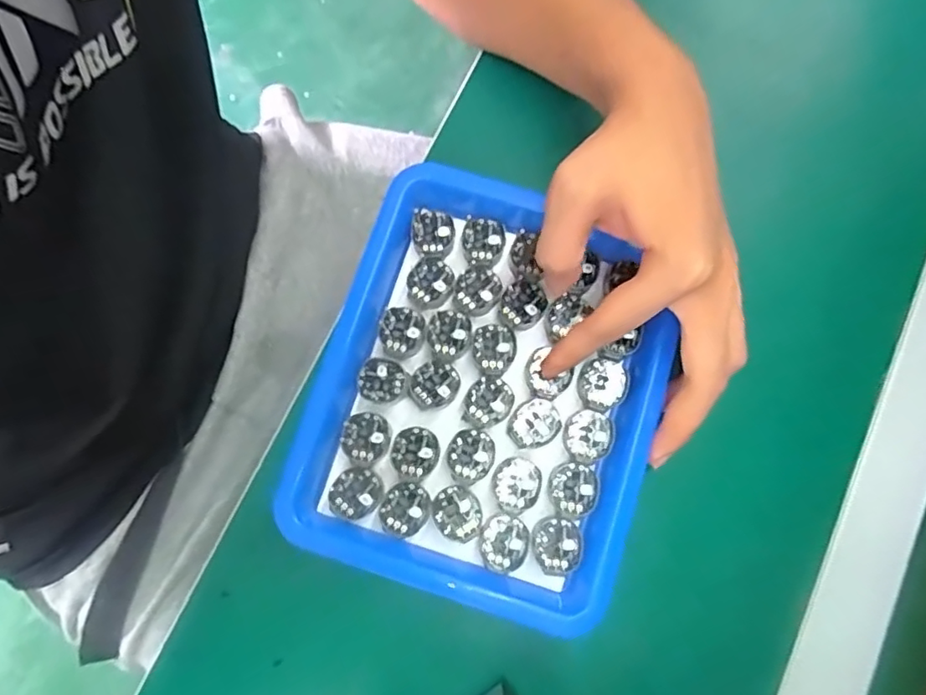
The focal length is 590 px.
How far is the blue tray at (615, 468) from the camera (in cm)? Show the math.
Edge pixels: (534, 191), (400, 583)
Physical size ≈ 22.4 cm
Size in pixels = √((534 − 400)² + (583 − 191)²) = 414 px
Depth = focal length × physical size / size in pixels = 590 × 22.4 / 414 = 31.9 cm
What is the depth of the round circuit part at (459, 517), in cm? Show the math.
Edge pixels: (459, 485), (459, 542)
Physical size ≈ 3.0 cm
Size in pixels = 542 − 485 = 57 px
Depth = focal length × physical size / size in pixels = 590 × 3.0 / 57 = 31.1 cm
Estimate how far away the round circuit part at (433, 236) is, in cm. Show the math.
Edge pixels: (432, 210), (432, 257)
Physical size ≈ 2.8 cm
Size in pixels = 257 − 210 = 47 px
Depth = focal length × physical size / size in pixels = 590 × 2.8 / 47 = 35.1 cm
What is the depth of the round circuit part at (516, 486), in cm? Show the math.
Edge pixels: (516, 456), (516, 515)
Physical size ≈ 3.1 cm
Size in pixels = 515 − 456 = 59 px
Depth = focal length × physical size / size in pixels = 590 × 3.1 / 59 = 31.0 cm
